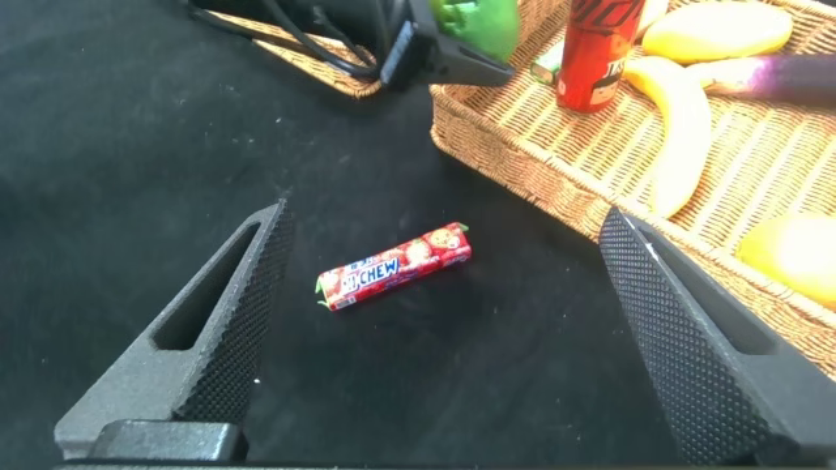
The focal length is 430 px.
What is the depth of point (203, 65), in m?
0.51
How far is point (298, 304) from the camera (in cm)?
35.8
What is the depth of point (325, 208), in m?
0.40
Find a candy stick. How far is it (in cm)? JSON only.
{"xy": [391, 265], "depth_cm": 34.8}
